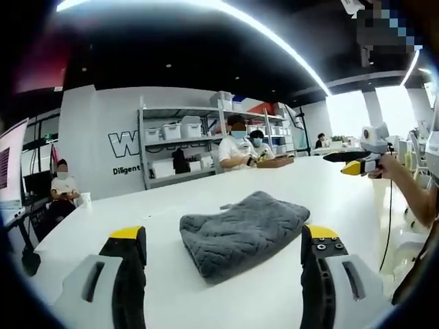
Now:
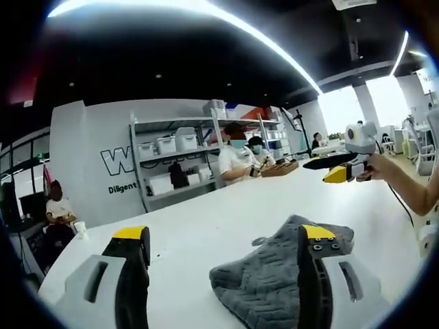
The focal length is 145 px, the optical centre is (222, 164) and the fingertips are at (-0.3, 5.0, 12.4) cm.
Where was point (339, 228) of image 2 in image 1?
[297, 207]
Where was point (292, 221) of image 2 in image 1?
[256, 195]
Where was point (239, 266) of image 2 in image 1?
[203, 218]
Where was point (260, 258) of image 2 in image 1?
[222, 217]
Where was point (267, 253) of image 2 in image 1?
[228, 214]
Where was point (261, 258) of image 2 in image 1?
[223, 217]
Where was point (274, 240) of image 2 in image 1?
[238, 206]
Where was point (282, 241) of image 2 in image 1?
[244, 208]
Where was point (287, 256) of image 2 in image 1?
[244, 217]
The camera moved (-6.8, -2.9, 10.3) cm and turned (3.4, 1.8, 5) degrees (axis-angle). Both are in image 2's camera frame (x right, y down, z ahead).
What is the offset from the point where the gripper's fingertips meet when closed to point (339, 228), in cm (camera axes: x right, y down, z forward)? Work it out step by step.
Same point in image 1: (297, 207)
Lens distortion: too large to triangulate
Estimated depth ~ 20.3 cm
Right of the camera ~ 24.1 cm
Down from the camera ~ 13.2 cm
Offset = (right, down, depth) - fingertips = (24.1, 13.2, 20.3) - (-0.3, 5.0, 12.4) = (24.4, 8.2, 7.9) cm
Would the fingertips close on that exact spot? no
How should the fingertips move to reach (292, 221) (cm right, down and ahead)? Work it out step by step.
Same point in image 1: (256, 195)
Lens distortion: too large to triangulate
Estimated depth ~ 28.0 cm
Right of the camera ~ 15.8 cm
Down from the camera ~ 12.8 cm
Offset = (right, down, depth) - fingertips = (15.8, 12.8, 28.0) - (-0.3, 5.0, 12.4) = (16.1, 7.8, 15.6) cm
Would the fingertips close on that exact spot? no
